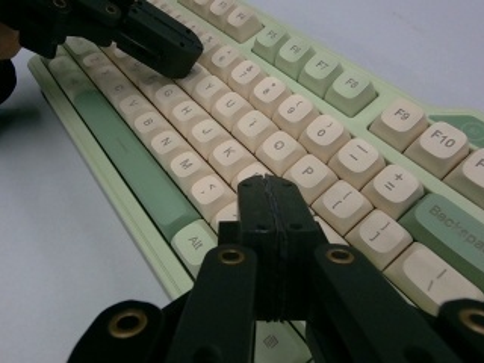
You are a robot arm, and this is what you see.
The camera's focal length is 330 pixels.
[INFO] the green spacebar seen at column 170, row 209 camera range: 147 mm
[INFO] width (the green spacebar seen at column 170, row 209): 17 mm
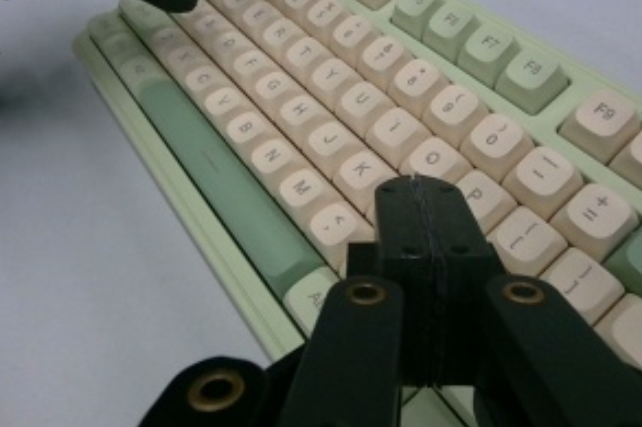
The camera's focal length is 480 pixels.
[INFO] the green spacebar seen at column 281, row 252 camera range: 150 mm
